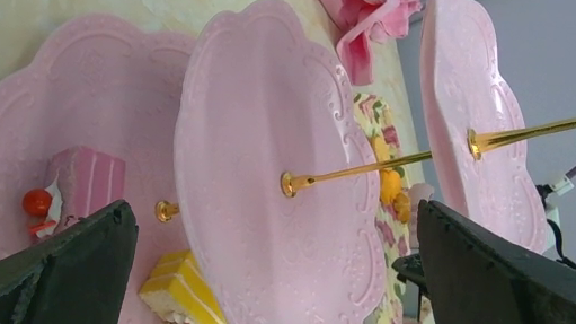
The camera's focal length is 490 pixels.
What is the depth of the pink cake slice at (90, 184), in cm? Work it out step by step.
Physical span ≈ 3.6 cm
Opposite edges: (59, 190), (125, 178)
Span in the image = √((125 - 59)² + (190 - 178)²) = 67 px
Distance from the camera = focal length · physical span / span in the image = 490 · 3.6 / 67 = 26.3 cm
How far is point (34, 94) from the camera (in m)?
0.26
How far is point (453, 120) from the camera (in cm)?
17.4
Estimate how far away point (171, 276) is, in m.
0.29
